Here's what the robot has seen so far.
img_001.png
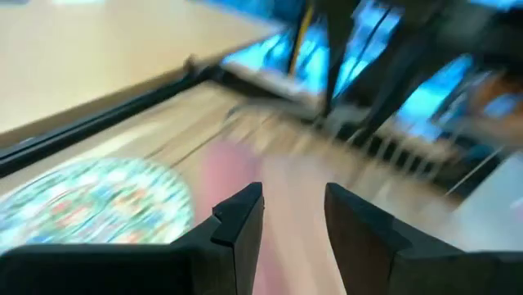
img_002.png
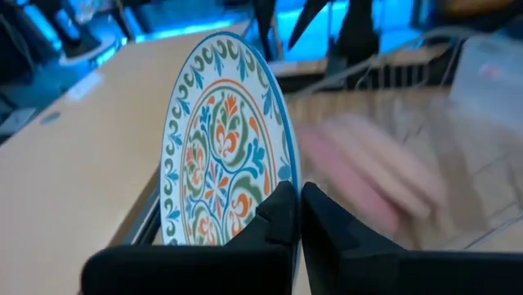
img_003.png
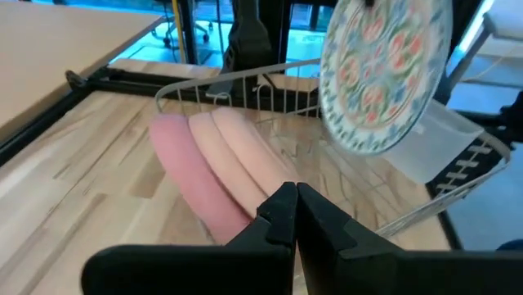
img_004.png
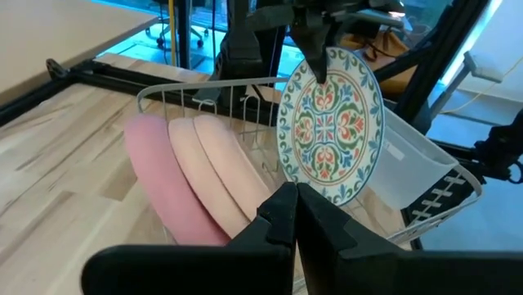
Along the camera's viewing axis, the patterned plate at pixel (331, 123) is 35.1 cm out.
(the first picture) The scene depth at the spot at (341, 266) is 8.6 cm.
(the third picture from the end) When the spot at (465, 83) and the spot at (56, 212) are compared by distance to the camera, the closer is the spot at (465, 83).
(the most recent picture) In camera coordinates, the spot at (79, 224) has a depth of 36.9 cm.
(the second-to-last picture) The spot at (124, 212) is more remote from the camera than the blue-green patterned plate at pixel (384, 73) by 13.1 cm.
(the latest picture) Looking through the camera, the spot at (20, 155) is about 44.7 cm away.
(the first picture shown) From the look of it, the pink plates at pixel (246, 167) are 46.6 cm from the camera.
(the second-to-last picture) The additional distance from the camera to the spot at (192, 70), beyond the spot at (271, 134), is 19.4 cm.
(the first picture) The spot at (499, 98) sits 16.8 cm from the camera.
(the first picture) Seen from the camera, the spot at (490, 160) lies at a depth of 44.8 cm.
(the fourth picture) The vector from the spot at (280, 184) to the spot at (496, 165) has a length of 50.1 cm.
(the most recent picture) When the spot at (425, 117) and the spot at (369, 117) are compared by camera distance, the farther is the spot at (425, 117).
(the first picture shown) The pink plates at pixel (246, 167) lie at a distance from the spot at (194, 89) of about 29.3 cm.
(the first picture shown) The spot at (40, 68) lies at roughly 58.7 cm from the camera.
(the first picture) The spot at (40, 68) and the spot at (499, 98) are 78.9 cm apart.
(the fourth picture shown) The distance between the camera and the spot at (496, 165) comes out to 59.0 cm.
